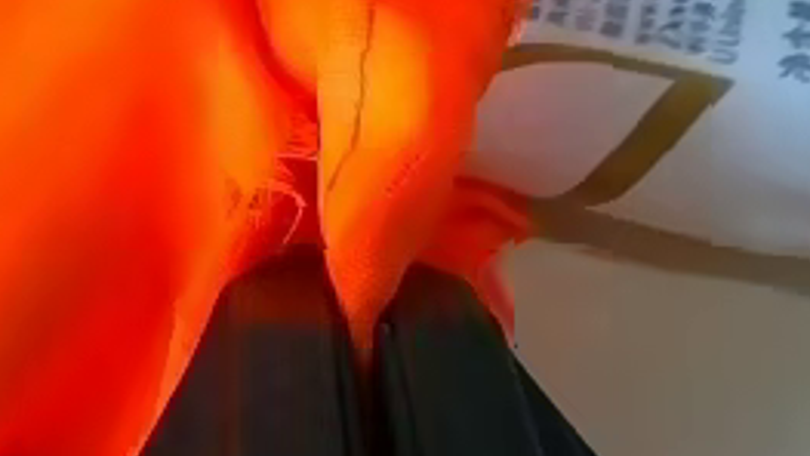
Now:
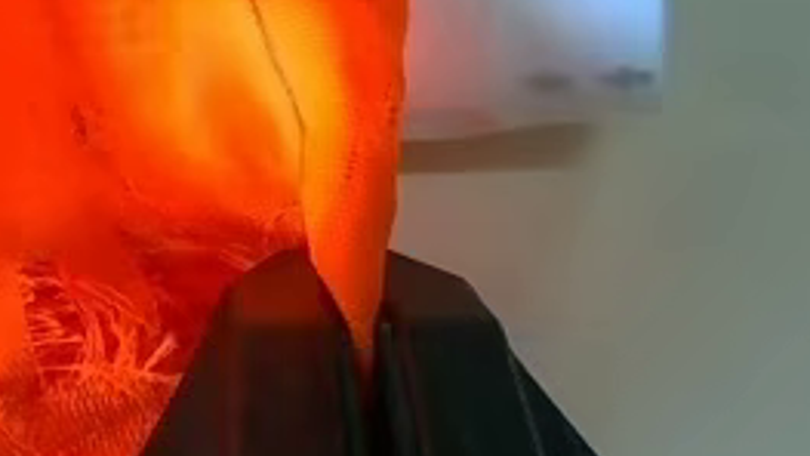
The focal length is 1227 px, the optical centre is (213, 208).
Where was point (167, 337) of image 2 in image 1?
out of view
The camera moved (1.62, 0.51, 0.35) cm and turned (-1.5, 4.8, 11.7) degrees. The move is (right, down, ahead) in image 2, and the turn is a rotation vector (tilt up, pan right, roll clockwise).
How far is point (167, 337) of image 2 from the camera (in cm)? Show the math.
Match in image 1: out of view, so can't triangulate
Depth by eye ~ 9.8 cm
